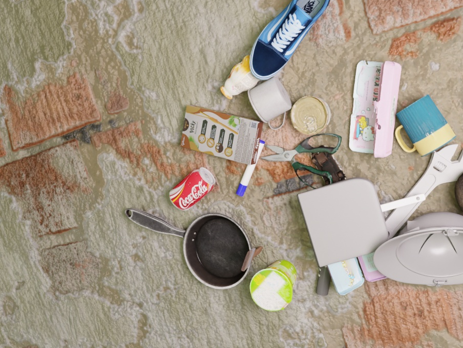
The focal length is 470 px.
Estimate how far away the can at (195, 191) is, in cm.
113.7
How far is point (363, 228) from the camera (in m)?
0.988
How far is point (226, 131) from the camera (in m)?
1.091
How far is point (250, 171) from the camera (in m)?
1.110
